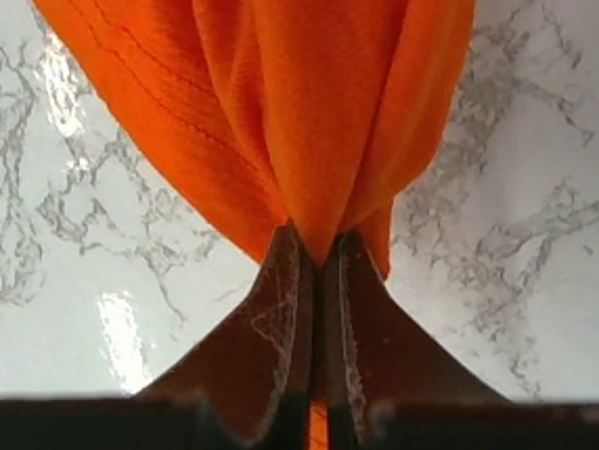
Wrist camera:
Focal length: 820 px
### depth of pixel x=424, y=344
9.3 cm

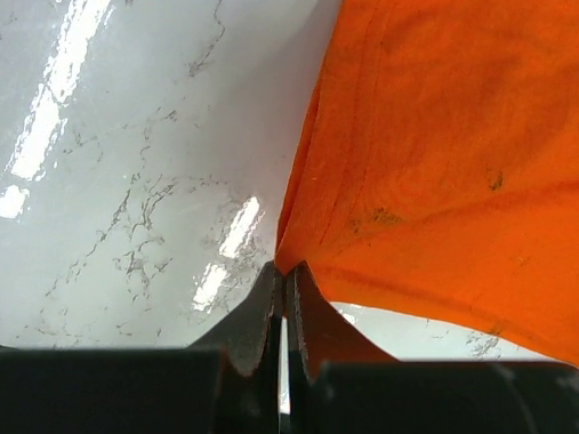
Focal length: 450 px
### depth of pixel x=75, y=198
17.2 cm

